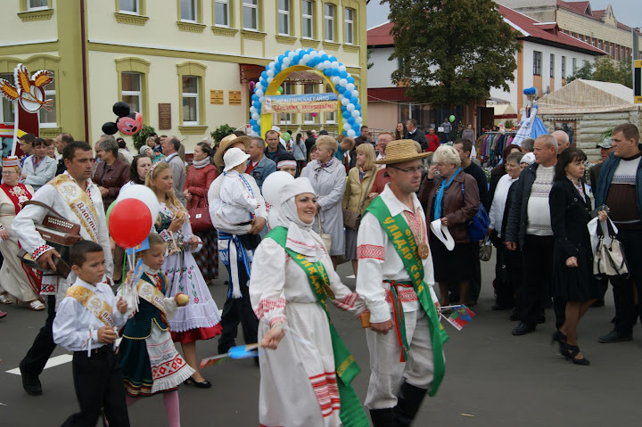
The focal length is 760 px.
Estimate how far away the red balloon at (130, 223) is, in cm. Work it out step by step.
Endpoints: (130, 198), (130, 248)
True size: about 31.2 cm
Apparent size = 248 - 198 = 50 px
Distance = focal length * true size / apparent size = 760 * 31.2 / 50 = 474.2 cm
